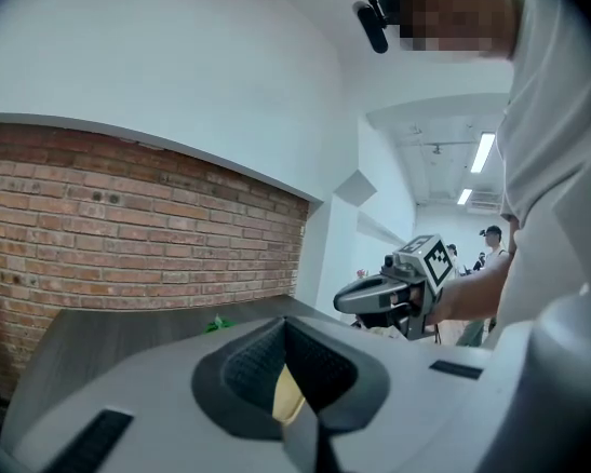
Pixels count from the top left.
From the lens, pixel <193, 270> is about 0.645 metres away.
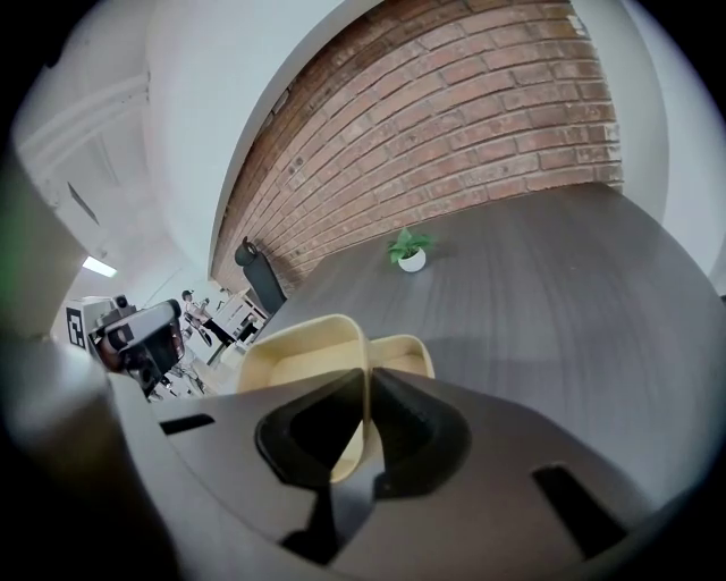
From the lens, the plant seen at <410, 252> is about 0.362 metres away.
